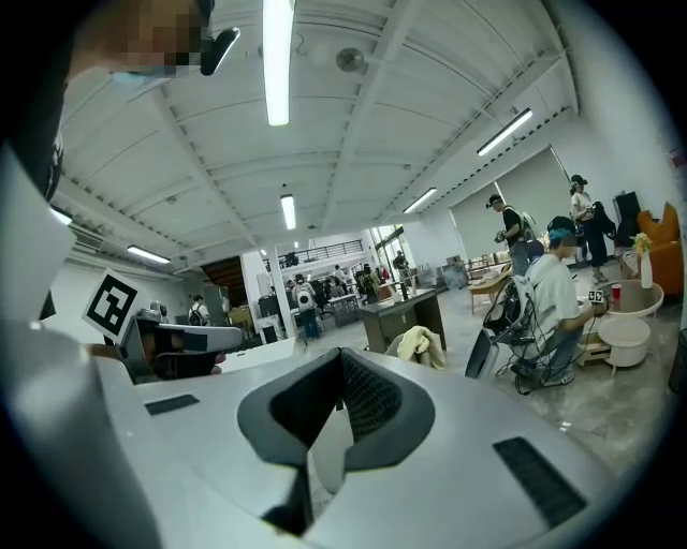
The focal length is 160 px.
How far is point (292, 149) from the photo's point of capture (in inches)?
68.79

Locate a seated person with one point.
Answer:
(553, 305)

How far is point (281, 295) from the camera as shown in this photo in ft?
13.280

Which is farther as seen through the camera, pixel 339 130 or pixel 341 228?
pixel 341 228

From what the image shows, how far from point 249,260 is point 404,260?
4.770 meters

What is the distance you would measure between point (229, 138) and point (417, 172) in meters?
3.241

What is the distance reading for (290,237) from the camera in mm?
4191

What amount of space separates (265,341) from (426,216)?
567.5 centimetres

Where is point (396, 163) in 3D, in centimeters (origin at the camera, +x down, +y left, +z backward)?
(-193.3, -97.8, -248.1)

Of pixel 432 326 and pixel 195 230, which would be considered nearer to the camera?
pixel 432 326

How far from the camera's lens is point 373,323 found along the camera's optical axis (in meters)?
1.605

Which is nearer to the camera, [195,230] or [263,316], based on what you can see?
[195,230]

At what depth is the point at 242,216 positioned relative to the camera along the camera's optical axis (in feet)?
9.185

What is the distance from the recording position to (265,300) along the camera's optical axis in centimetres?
412.3

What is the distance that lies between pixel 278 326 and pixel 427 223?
515.4cm

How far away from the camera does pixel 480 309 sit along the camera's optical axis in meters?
2.228

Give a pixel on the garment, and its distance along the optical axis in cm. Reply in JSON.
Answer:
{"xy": [420, 346], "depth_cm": 49.4}

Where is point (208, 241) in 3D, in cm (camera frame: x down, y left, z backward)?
(-72.0, 309.8, -315.4)

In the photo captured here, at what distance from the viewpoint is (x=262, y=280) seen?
5120 mm
